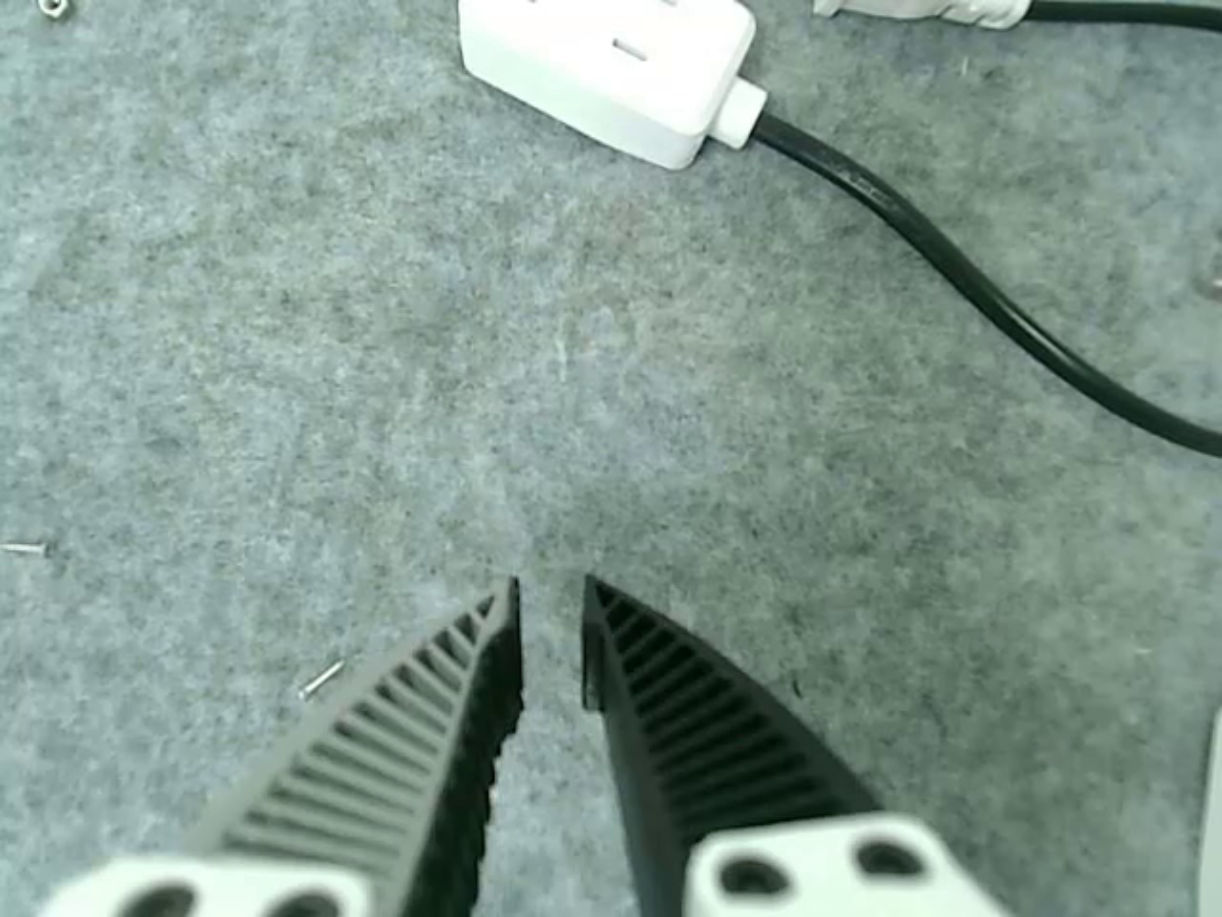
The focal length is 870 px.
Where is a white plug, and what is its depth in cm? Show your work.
Location: (638, 75)
Edge pixels: (493, 85), (751, 85)
Size in the image = 751 − 493 = 258 px
Actual size ≈ 4.3 cm
Depth = focal length × actual size / size in the image = 870 × 4.3 / 258 = 14.5 cm
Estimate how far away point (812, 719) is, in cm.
14.2
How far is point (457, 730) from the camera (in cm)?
9.2
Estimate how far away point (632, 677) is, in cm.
9.6
